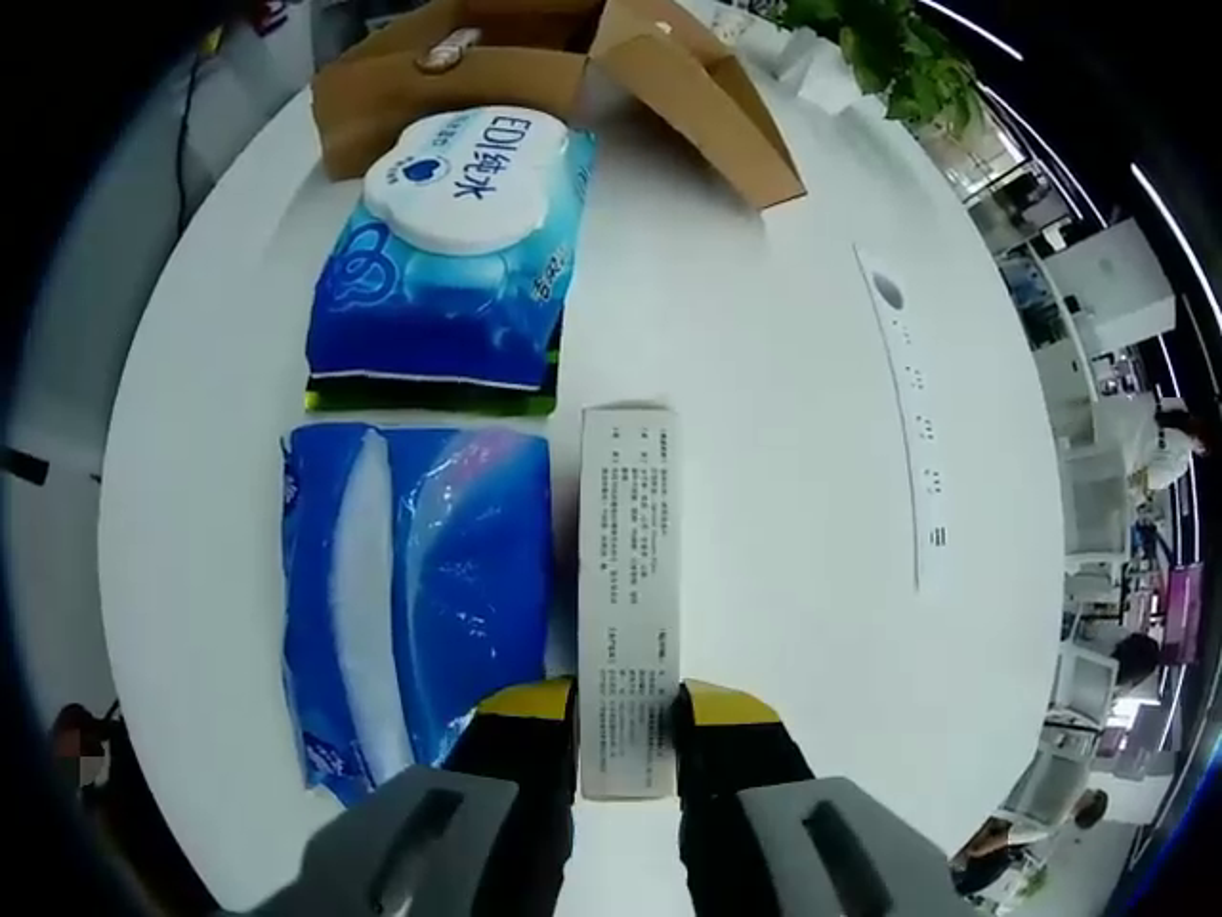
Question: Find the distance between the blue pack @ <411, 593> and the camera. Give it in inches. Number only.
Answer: 3.6

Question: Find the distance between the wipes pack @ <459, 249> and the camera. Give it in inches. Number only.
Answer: 4.0

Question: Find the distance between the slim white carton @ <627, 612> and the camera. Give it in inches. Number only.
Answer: 4.0

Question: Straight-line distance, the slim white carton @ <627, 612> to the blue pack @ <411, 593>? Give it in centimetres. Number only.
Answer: 5.7

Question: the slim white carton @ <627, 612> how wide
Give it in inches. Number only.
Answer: 1.0

